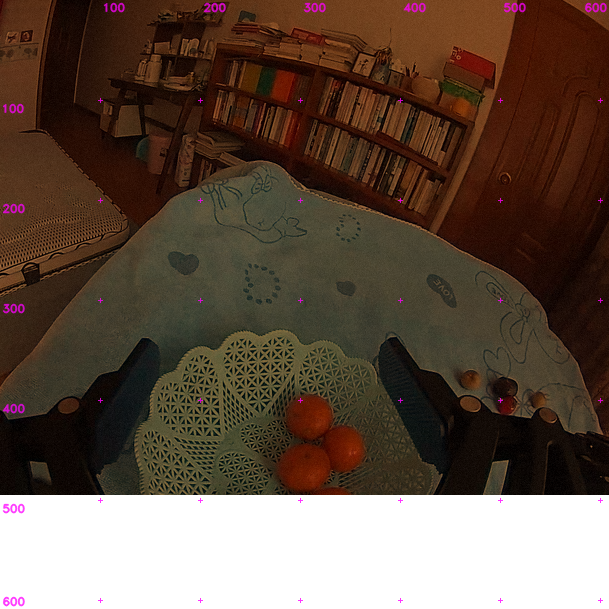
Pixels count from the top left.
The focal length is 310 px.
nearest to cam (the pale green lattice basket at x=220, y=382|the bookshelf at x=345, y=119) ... the pale green lattice basket
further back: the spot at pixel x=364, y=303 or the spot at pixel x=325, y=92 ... the spot at pixel x=325, y=92
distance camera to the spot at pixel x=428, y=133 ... 1310 millimetres
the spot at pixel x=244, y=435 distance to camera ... 213 millimetres
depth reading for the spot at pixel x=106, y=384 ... 72 millimetres
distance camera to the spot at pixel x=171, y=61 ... 2086 millimetres
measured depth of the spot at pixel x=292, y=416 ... 221 millimetres
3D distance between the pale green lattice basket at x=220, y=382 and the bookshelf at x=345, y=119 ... 1538 millimetres
